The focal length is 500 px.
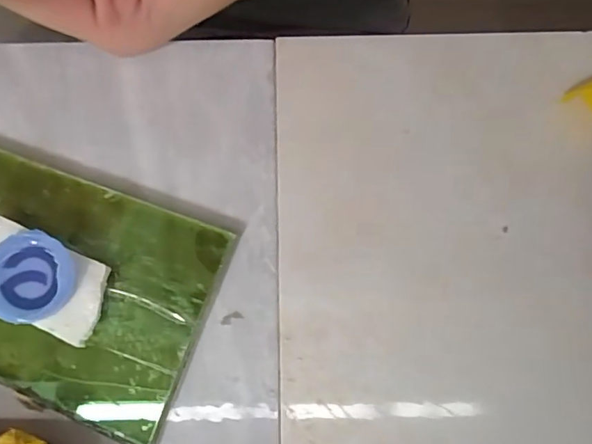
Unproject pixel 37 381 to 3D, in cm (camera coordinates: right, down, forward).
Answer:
(-7.7, 4.7, 14.5)

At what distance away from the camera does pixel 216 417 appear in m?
0.15

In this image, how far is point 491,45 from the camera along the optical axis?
0.574ft

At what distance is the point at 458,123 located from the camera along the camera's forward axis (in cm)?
17.3

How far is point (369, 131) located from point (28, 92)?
118mm

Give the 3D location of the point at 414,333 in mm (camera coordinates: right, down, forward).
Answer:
(37, 35, 157)

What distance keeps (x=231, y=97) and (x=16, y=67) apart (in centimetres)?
7.5

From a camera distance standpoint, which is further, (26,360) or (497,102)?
(497,102)

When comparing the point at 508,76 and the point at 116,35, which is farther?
the point at 508,76

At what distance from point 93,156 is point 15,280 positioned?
4.6 centimetres

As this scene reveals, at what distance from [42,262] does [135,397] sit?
0.163ft

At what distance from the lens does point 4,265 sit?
14.8 cm

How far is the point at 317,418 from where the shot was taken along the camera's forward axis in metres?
0.15

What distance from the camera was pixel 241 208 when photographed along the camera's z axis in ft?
0.53

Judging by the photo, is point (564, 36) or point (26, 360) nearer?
point (26, 360)

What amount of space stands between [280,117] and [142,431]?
108mm

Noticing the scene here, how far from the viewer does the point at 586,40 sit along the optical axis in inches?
6.81

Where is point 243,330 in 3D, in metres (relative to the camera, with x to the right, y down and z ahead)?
(-0.016, 0.034, 0.154)

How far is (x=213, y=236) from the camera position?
15.5 centimetres

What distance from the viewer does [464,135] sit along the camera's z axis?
6.79 inches

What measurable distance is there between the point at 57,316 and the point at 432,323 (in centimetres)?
11.5
